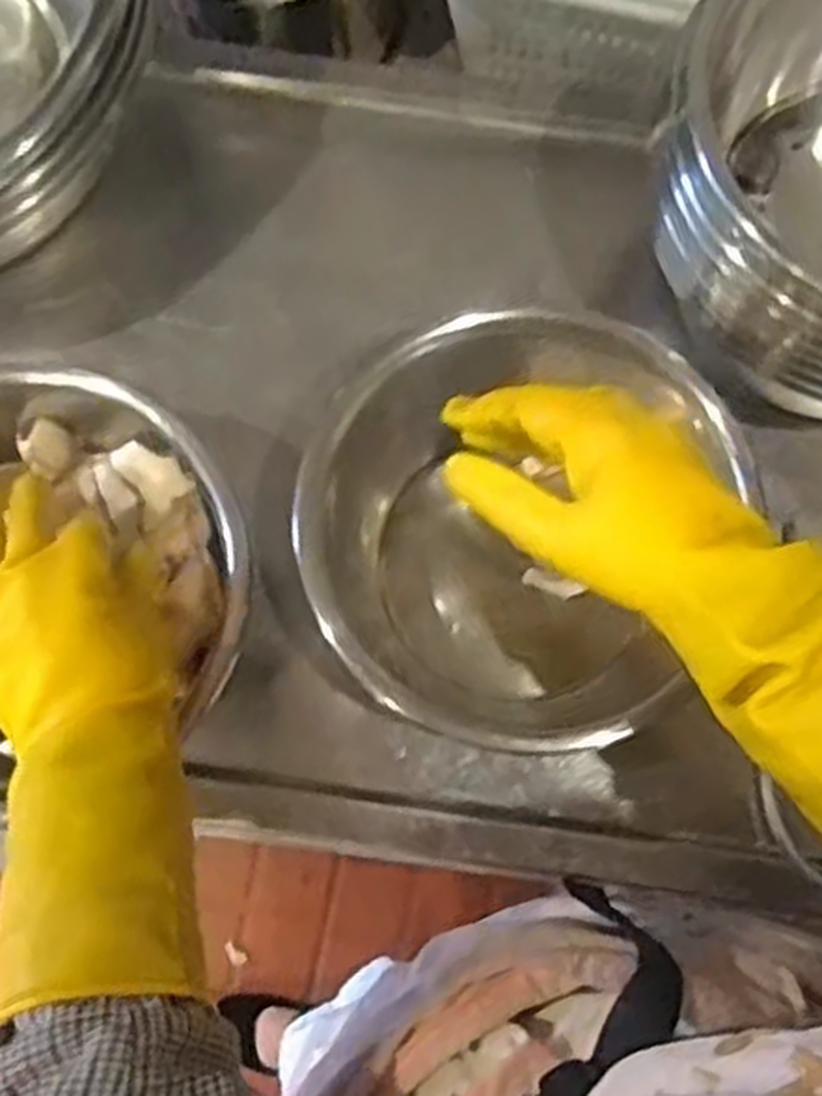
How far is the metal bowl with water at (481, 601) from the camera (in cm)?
59.4
